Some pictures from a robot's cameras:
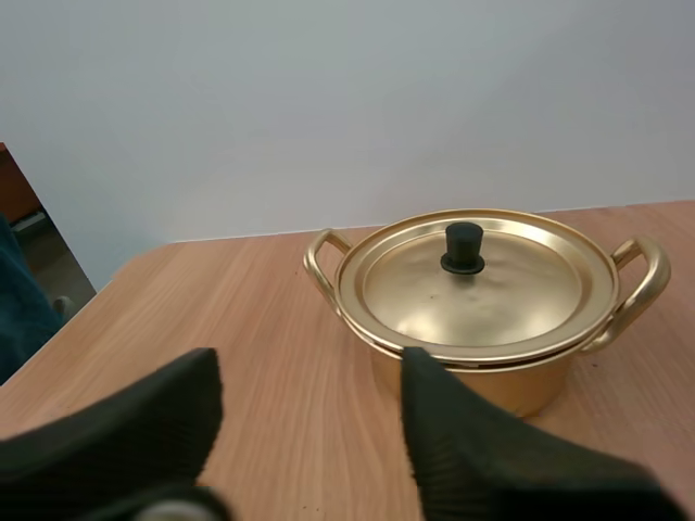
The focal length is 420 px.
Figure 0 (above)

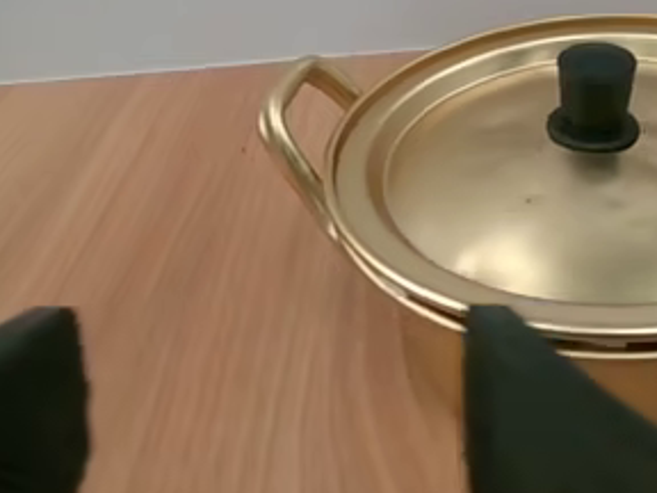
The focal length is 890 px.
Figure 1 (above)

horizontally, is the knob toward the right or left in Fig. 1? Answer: Right
